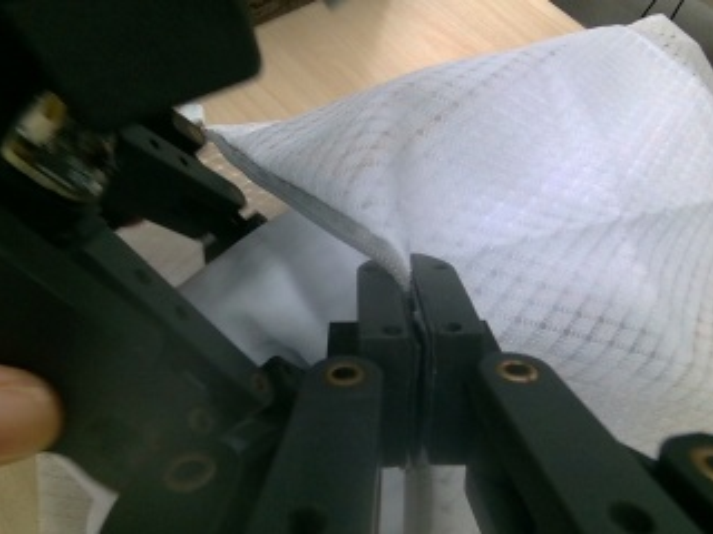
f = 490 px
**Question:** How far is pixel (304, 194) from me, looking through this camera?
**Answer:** approx. 14.5 centimetres

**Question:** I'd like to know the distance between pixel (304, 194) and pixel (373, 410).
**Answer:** approx. 8.3 centimetres

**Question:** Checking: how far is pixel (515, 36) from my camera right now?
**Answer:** approx. 33.7 centimetres

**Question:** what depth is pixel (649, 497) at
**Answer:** approx. 6.1 centimetres

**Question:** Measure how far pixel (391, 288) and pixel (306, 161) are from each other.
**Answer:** approx. 5.3 centimetres

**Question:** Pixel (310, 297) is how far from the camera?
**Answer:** approx. 13.7 centimetres

